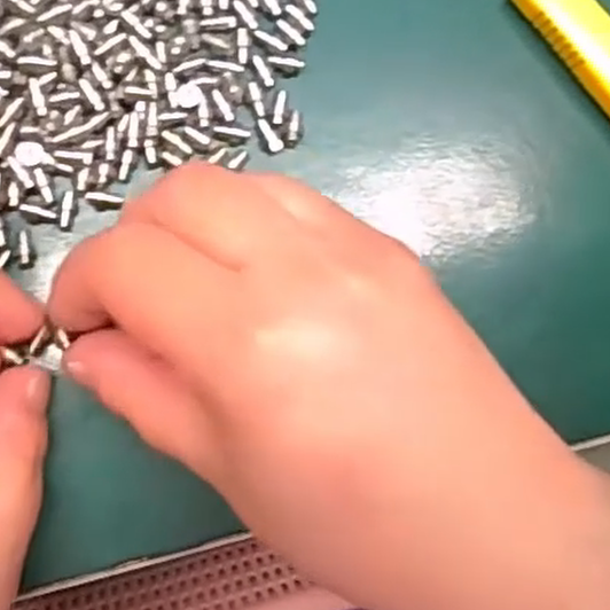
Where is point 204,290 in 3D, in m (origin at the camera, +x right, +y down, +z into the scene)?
(-0.021, -0.003, 0.174)

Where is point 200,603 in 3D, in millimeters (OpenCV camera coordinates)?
(-48, 132, 380)

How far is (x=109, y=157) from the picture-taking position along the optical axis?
8.90 inches

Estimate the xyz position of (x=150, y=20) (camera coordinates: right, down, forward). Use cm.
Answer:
(-4.3, -7.9, 23.2)

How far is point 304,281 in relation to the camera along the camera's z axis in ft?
0.567

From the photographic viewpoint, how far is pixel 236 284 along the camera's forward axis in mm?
173

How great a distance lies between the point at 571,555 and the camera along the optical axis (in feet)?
0.629

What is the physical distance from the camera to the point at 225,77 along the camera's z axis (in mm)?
236

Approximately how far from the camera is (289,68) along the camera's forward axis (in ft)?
0.794

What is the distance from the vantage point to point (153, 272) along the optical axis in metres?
0.180

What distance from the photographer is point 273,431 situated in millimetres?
171

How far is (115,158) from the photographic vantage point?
0.227m
